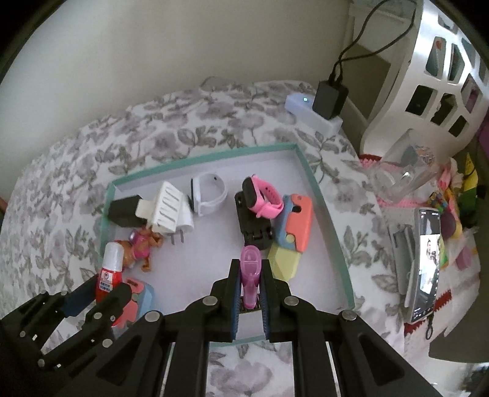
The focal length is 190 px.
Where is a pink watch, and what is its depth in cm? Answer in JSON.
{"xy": [257, 189], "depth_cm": 20.1}
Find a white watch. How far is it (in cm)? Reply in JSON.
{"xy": [207, 186], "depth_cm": 25.4}
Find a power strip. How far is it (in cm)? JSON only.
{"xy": [298, 103], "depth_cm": 30.2}
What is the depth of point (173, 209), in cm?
19.5
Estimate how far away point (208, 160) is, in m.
0.253
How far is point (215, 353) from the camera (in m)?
0.170
